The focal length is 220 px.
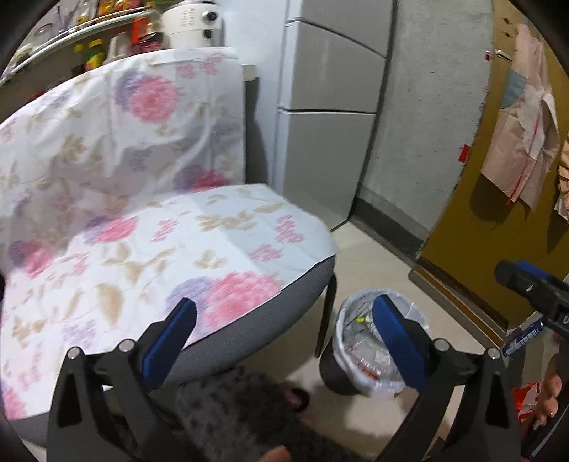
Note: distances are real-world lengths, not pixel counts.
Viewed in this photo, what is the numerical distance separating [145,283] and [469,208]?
1.01 meters

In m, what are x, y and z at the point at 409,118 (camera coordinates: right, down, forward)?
(0.549, -0.528, 0.729)

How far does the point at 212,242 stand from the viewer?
346 millimetres

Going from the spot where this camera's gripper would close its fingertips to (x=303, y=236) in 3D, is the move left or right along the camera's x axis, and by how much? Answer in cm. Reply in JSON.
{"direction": "right", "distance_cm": 3.2}

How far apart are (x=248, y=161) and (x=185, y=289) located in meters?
0.58

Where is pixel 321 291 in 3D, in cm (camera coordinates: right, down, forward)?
(5.5, 7.7, 31.3)

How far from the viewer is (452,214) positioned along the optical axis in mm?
700

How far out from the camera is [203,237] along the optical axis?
35.6 centimetres

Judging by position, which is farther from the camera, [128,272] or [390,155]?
[390,155]

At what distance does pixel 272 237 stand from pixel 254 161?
45.0 centimetres

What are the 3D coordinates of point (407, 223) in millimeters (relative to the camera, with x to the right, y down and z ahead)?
(618, -81, 969)

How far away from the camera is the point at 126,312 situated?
0.738ft

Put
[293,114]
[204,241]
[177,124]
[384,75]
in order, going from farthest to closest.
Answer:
[384,75] → [293,114] → [177,124] → [204,241]

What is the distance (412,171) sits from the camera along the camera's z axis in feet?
2.75

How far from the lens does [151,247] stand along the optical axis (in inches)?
12.90

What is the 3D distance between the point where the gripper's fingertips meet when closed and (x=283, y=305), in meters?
0.15

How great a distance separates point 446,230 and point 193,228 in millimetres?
935

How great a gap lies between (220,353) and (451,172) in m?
1.00

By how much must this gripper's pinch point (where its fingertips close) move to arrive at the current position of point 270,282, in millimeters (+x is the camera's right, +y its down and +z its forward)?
(-18, 23, 161)

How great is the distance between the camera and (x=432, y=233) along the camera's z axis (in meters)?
0.81

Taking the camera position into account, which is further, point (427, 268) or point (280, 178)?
point (427, 268)

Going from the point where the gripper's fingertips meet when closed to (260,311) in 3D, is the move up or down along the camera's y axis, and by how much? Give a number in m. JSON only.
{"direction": "down", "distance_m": 0.054}

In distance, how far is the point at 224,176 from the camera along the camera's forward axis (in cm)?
52.0

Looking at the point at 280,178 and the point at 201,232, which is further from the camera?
the point at 280,178

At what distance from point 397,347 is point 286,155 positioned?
0.59m

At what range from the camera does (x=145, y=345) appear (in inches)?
2.53

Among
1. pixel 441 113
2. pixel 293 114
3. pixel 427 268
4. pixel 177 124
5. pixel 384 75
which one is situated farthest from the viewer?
pixel 427 268
